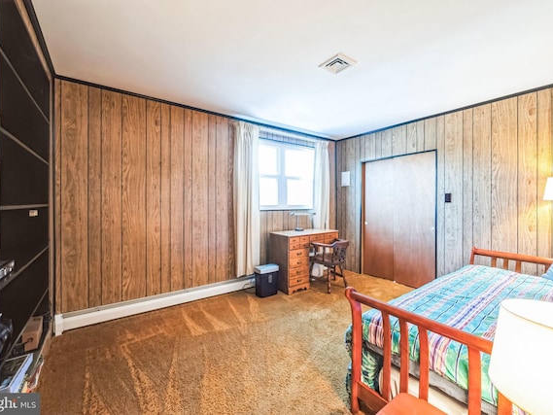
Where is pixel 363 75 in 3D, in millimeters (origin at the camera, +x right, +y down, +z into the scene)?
(859, -1293, 2384)

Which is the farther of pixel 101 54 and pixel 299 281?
pixel 299 281

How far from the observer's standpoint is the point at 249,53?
209cm

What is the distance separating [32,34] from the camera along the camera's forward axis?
179 cm

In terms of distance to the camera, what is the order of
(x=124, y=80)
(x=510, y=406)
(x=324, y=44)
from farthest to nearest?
(x=124, y=80), (x=324, y=44), (x=510, y=406)

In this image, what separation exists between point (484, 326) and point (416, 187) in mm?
2706

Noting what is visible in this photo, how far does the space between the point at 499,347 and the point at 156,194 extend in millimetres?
3187

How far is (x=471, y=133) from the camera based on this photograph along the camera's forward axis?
3.07m

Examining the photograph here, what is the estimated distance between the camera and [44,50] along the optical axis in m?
2.06

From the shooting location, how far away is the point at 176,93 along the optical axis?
9.41 ft

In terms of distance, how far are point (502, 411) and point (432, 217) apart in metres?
3.00

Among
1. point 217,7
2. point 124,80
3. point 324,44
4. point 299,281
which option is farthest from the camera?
point 299,281

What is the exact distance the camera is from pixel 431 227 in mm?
3515

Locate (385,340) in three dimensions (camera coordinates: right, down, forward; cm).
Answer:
(60, 73, 133)

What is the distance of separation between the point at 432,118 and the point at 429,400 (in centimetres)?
349

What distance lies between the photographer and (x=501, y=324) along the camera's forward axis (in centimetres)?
73

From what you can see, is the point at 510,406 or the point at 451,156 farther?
the point at 451,156

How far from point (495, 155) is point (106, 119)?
450 cm

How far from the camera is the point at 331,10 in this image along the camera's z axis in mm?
1595

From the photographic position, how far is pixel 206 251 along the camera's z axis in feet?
11.2

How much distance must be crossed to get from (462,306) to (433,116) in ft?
9.36

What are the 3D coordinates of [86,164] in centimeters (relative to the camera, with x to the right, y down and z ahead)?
(-199, -45, 266)

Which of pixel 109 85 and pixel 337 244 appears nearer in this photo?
pixel 109 85
